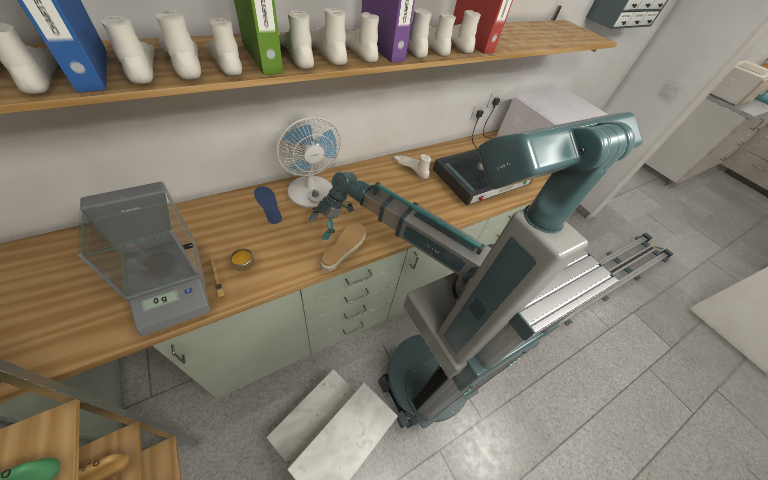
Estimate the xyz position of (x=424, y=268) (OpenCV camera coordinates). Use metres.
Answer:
(0.217, 0.153, 1.660)

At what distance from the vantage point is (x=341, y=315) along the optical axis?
62.11 inches

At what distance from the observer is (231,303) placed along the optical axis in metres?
1.070

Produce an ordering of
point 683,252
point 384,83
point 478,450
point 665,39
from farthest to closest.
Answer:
point 683,252
point 665,39
point 478,450
point 384,83

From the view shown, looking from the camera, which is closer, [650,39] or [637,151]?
[650,39]

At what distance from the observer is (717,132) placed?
9.863 feet

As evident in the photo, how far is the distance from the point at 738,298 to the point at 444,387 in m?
2.440

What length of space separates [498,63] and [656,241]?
97.27 inches

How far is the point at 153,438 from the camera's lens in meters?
1.509

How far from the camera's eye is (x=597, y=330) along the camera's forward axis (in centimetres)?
219.7

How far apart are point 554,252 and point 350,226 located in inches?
36.02

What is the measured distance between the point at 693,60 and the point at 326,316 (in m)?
2.805

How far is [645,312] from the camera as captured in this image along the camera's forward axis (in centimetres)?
234.8

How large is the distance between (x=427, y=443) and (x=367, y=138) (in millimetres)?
1622

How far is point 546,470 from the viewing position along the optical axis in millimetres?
1625

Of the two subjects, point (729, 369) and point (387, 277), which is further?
point (729, 369)

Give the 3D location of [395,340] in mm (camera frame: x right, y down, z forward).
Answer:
(73, 638, 1969)

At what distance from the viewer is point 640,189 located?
338.2 cm

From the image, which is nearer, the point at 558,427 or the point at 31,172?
the point at 31,172

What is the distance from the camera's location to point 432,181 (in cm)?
162.7

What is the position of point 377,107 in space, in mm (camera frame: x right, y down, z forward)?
(-31, -629, 1471)

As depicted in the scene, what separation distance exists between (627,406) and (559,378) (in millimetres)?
411

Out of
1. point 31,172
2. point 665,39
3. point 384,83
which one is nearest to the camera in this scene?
point 31,172
